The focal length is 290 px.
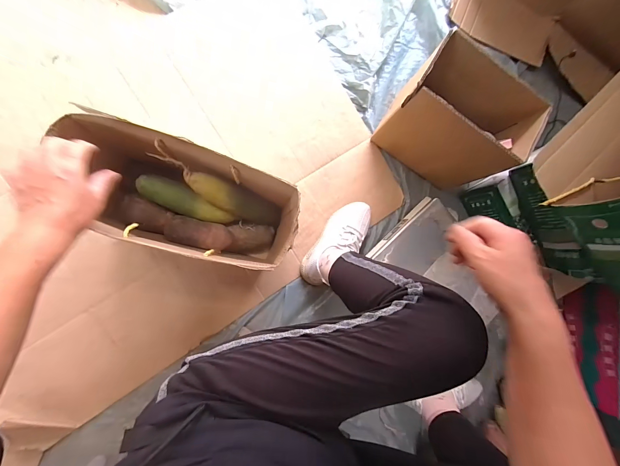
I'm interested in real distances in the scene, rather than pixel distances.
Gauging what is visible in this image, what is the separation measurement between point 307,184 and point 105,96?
51.0 centimetres

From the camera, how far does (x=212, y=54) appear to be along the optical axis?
2.352 ft

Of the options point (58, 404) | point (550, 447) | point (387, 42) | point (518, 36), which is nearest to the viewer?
point (550, 447)

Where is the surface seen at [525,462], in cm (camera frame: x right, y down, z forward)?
(19.6, 20.8, 26.1)

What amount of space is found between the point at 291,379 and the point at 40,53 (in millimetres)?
872

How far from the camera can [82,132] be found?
424mm

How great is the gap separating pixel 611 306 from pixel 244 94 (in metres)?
1.07

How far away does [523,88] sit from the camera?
0.57 m

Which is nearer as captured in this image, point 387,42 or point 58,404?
point 58,404

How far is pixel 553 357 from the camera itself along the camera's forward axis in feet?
0.85

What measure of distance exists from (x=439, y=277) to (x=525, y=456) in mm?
466

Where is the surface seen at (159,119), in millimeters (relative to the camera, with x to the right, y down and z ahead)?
(-368, -277, 700)

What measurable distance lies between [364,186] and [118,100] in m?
0.63

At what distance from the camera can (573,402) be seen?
0.813 ft

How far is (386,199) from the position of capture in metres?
0.77

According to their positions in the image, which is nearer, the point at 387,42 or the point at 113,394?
the point at 113,394

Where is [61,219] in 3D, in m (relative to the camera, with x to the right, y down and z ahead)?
(-0.274, -0.015, 0.317)

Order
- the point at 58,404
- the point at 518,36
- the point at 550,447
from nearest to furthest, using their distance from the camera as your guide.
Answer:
the point at 550,447 < the point at 58,404 < the point at 518,36

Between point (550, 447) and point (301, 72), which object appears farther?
point (301, 72)

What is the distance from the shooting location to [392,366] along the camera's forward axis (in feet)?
1.09

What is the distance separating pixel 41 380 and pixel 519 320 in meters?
0.86

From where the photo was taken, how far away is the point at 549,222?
643 millimetres

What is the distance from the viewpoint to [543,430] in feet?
0.83
